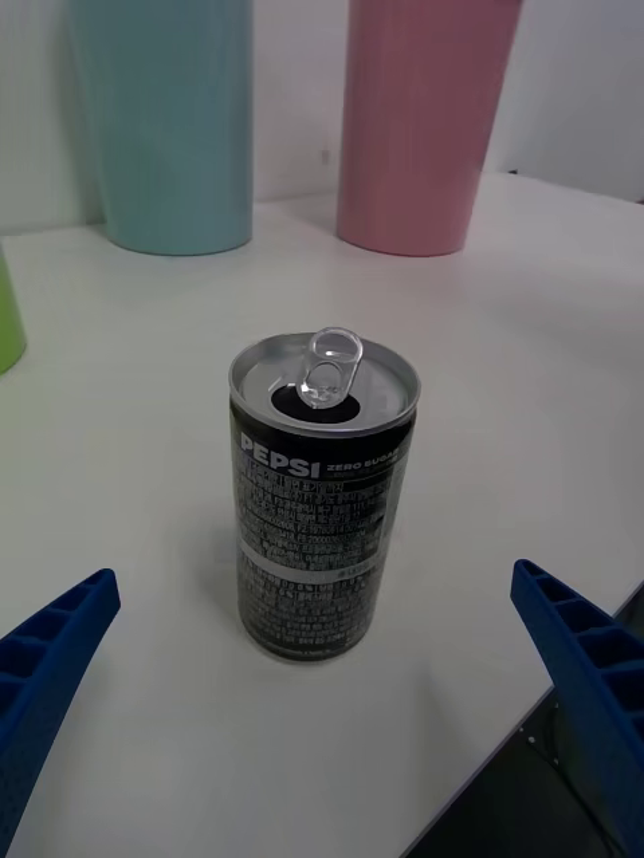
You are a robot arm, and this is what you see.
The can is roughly 4.9 centimetres across.
